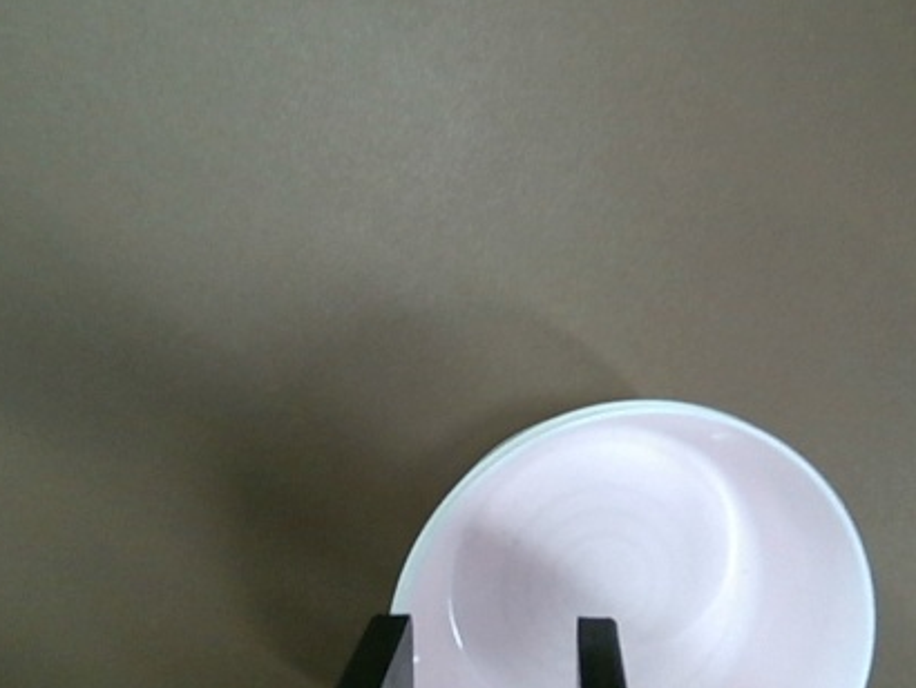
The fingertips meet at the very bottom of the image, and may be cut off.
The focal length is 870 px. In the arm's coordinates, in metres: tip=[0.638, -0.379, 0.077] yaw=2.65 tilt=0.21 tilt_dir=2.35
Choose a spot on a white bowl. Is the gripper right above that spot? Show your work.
White bowl: at (666, 519)
Going straight down, the gripper lands at: (459, 542)
Error right in the picture: about 0.057 m
Error up in the picture: about 0.002 m
Picture right, in the arm's axes = (cos(yaw), sin(yaw)) = (cos(2.65), sin(2.65)) = (-0.882, 0.472)
Picture up, in the arm's axes = (-sin(yaw), cos(yaw)) = (-0.472, -0.882)
Move = error right * picture right + error up * picture up = 0.057 * (-0.882, 0.472) + 0.002 * (-0.472, -0.882) = (-0.051, 0.025) m
Target = tip + move = (0.638, -0.379) + (-0.051, 0.025) = (0.587, -0.354) m
Distance to move = sqrt((-0.051)^2 + 0.025^2) = 0.057 m
Lined up (within 0.02 m)? 0.057 >= 0.02, so no
